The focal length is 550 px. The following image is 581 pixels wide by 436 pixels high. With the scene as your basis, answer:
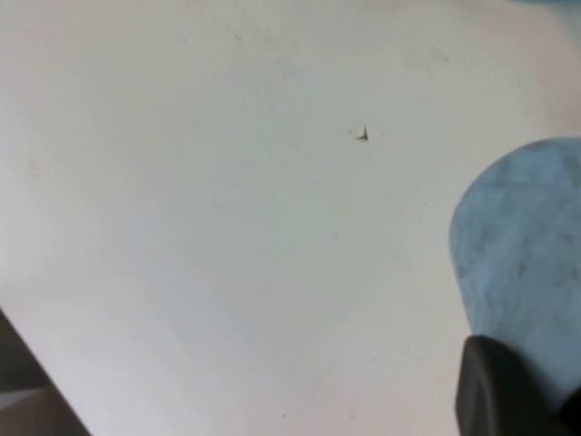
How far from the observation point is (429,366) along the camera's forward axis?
0.918ft

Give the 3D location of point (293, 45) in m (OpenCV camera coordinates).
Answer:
(0.002, -0.092, 0.276)

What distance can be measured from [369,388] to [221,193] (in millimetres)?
126

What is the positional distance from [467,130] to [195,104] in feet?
0.448

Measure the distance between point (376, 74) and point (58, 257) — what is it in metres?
0.191

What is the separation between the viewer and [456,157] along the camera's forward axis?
0.271m

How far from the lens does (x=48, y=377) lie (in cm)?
30.4

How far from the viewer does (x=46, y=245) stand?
0.971 feet

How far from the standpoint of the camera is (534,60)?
0.265 m

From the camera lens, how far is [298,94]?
277mm

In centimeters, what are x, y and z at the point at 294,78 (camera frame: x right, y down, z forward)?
(0.3, -7.6, 27.7)

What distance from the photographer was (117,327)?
295mm

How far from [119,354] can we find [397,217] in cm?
16.3

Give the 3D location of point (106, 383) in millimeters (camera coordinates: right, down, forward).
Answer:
(-98, 83, 298)

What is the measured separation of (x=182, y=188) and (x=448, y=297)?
0.146 meters

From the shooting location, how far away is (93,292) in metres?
0.295

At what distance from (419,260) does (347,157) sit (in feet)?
0.207

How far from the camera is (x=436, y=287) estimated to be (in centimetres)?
27.7

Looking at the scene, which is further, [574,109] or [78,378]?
[78,378]
